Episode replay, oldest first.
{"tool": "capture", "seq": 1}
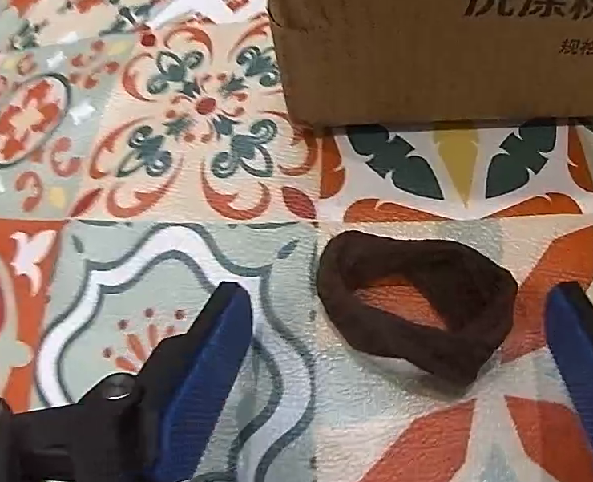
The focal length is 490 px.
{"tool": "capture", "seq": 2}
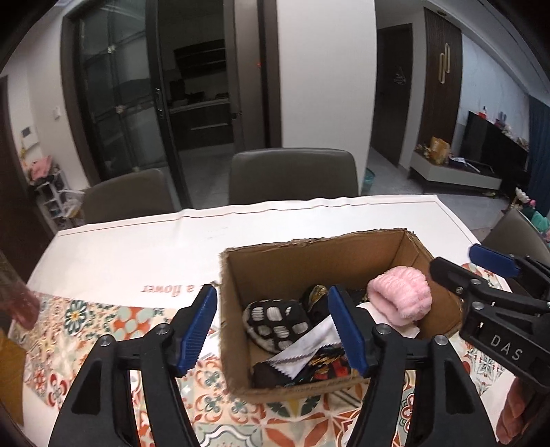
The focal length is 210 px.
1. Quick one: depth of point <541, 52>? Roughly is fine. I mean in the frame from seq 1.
12 centimeters.
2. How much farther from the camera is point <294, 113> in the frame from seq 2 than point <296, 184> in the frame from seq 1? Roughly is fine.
94 centimeters.
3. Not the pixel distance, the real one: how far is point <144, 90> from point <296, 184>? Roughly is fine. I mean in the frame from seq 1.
8 centimeters.
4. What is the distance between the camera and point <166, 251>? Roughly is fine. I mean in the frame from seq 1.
16 centimeters.
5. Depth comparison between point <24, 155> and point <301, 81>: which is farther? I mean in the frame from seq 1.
Point <24, 155>.
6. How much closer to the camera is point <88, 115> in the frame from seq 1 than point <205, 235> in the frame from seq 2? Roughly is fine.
28 centimeters.
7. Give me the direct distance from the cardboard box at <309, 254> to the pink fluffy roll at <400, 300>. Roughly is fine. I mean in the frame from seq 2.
12 centimeters.
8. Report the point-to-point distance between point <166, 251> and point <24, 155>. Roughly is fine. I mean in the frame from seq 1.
9 centimeters.
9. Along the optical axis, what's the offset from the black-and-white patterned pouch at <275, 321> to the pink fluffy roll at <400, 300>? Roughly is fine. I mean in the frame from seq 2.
-4 centimeters.
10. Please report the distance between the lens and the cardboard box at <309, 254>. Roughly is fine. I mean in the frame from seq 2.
24 centimeters.
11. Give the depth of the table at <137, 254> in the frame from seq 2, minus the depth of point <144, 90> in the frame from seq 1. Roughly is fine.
24 centimeters.
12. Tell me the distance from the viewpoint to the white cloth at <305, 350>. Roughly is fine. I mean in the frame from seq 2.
23 centimeters.
